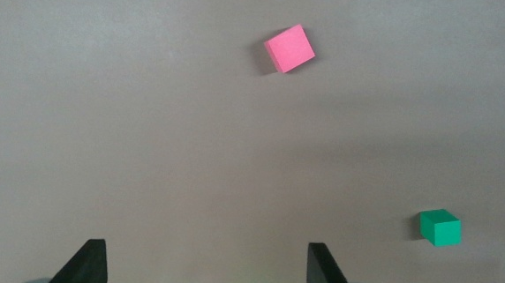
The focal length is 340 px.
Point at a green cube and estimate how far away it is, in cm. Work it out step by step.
Location: (440, 227)
Opposite edges: (438, 210), (442, 245)
Apparent size = sqrt((442 - 438)^2 + (245 - 210)^2) = 35 px
True size ≈ 6.7 cm
Depth = focal length * true size / apparent size = 340 * 6.7 / 35 = 65.1 cm
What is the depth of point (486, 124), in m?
0.649
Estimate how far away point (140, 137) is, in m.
0.652
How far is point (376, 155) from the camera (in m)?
0.662
